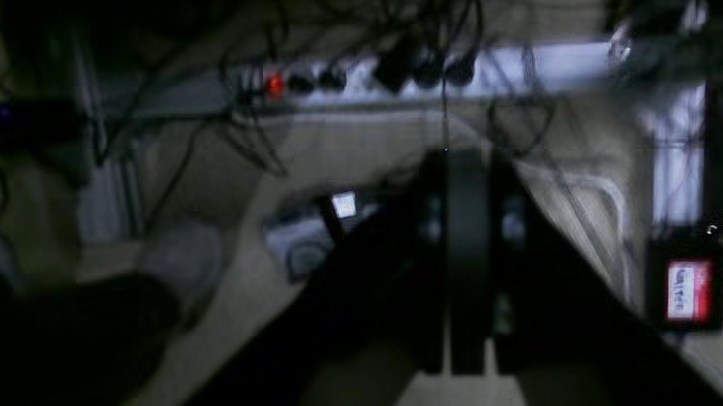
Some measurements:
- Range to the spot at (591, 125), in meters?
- 0.65 meters
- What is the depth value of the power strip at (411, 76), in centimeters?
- 63 centimeters
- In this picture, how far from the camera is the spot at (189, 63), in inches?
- 27 inches
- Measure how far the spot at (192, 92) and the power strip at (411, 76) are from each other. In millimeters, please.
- 279 millimeters
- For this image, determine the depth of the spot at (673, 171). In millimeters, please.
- 599 millimeters
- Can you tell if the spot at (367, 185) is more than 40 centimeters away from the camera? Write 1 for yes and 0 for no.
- 1
